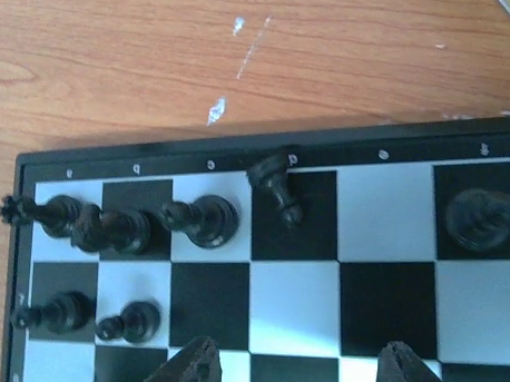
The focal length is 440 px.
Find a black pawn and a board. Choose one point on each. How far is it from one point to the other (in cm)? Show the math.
Black pawn: pixel (481, 216), depth ~ 13.0 cm
Board: pixel (301, 305), depth ~ 14.9 cm
Gap in the image plane ~ 6.2 cm
Depth gap = 14.9 - 13.0 = 1.9 cm
Distance = sqrt(gap in the image plane**2 + depth gap**2) = sqrt(6.2**2 + 1.9**2) = 6.5 cm
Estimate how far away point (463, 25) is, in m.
0.164
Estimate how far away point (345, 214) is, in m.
0.149
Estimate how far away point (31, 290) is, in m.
0.176
